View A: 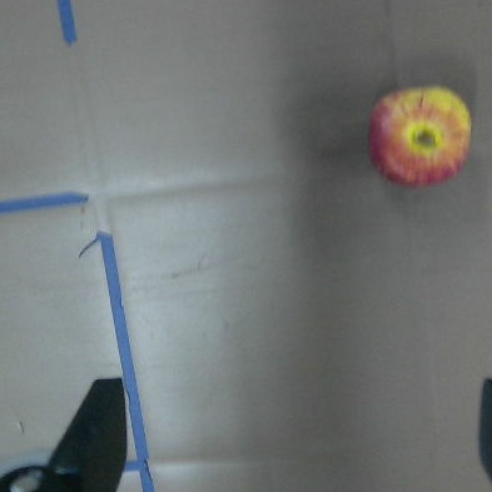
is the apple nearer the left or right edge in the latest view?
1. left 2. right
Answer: 2.
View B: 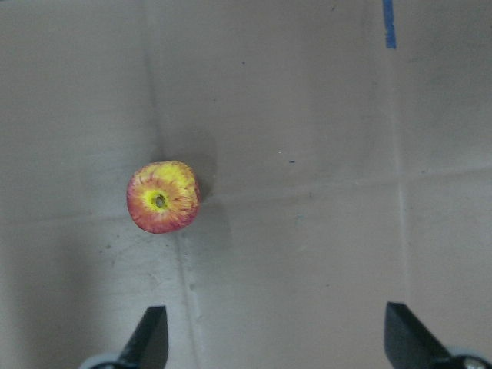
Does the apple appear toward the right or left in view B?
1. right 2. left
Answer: 2.
